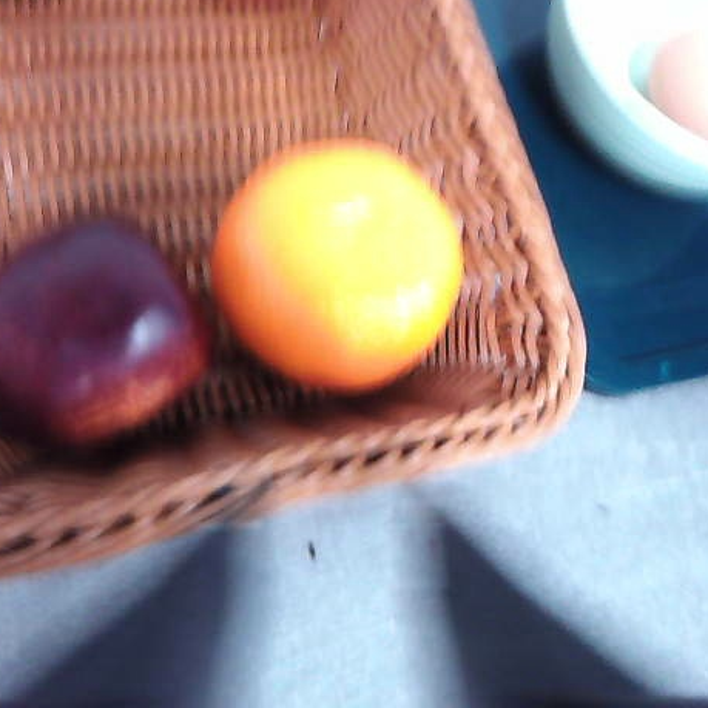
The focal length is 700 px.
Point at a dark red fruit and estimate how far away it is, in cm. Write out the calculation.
Location: (84, 330)
Endpoints: (23, 250), (139, 425)
Apparent size = sqrt((139 - 23)^2 + (425 - 250)^2) = 210 px
True size: about 5.4 cm
Distance = focal length * true size / apparent size = 700 * 5.4 / 210 = 18.0 cm
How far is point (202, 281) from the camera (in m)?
0.245
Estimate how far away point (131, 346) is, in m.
0.177
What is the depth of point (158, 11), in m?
0.273
